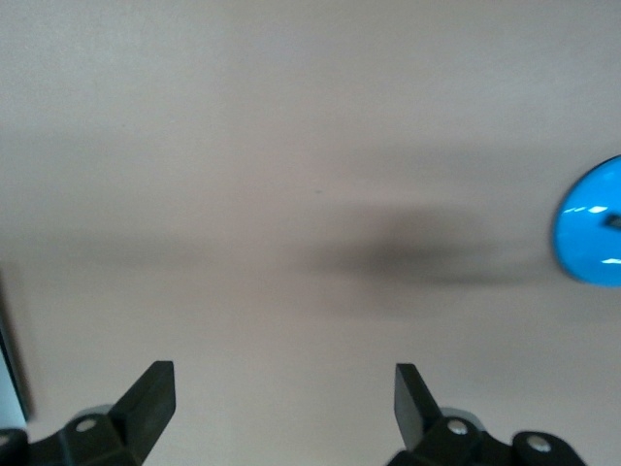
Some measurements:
[request] Are the camera and the spot near (592,223) less than 80 cm apart?
[reply] yes
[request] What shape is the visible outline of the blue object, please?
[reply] Rounded, curved outline
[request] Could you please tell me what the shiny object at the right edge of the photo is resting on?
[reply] The shiny blue object is on a pale, plain surface.
[request] Give the 3D distance separating pixel (438,314) and the spot near (592,223). I need it in cm. Digits only.
[reply] 17.3
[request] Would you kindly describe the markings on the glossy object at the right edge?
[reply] Bright white reflections and a dark spot
